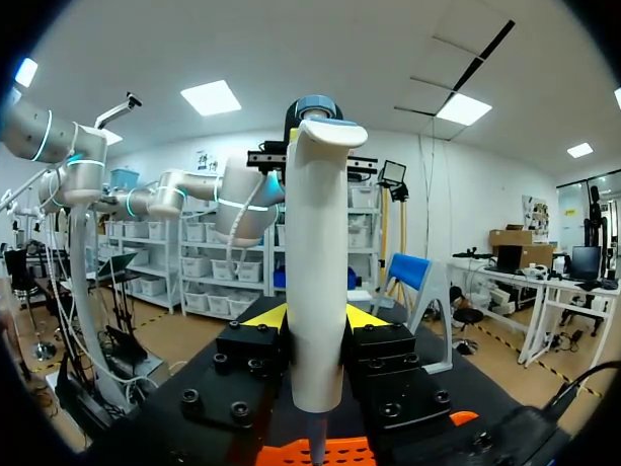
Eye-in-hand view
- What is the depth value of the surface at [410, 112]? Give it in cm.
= 217.0
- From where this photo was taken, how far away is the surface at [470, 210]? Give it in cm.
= 261.5
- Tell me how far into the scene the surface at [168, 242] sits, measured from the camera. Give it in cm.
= 227.0
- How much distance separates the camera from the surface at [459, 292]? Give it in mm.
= 1686
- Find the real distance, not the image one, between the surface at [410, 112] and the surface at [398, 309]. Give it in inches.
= 96.0
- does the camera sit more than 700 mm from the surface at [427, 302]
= no
